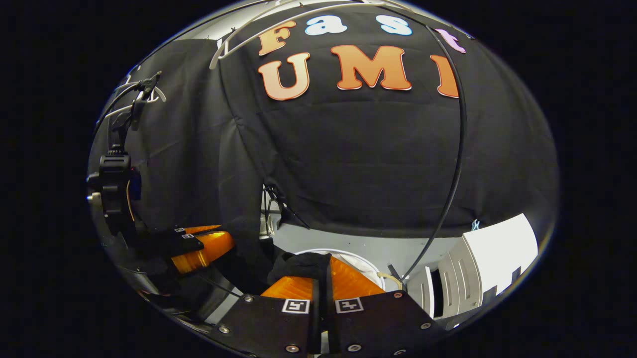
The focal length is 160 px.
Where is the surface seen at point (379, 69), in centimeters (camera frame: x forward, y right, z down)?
(49.0, 26.6, -57.1)

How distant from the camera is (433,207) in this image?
73.6 cm

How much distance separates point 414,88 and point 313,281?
803 mm

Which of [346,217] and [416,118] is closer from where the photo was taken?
[416,118]

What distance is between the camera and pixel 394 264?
2.480 ft

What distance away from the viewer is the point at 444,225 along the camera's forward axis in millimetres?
813

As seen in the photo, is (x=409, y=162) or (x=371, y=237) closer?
(x=409, y=162)

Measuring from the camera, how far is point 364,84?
0.548 metres

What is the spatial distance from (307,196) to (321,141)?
40.8cm

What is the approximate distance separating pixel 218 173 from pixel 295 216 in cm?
63.0

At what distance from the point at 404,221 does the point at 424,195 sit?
0.750 feet

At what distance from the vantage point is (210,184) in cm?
79.8

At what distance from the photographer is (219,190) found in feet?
2.830

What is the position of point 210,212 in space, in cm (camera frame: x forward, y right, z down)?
(83.4, -70.5, 21.4)

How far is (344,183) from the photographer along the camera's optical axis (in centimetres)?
84.0

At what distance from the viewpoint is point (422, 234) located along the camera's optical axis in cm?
83.6

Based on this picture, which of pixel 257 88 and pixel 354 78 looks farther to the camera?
pixel 257 88

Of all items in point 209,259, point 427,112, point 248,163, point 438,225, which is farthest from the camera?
point 248,163

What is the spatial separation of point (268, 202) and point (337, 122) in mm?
731

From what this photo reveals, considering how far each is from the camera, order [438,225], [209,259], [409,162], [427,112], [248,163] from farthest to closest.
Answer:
[248,163]
[409,162]
[427,112]
[438,225]
[209,259]

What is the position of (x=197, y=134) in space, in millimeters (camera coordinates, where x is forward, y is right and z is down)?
(653, -678, -303)

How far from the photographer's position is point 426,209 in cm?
75.7

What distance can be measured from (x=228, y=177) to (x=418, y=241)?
133.4cm
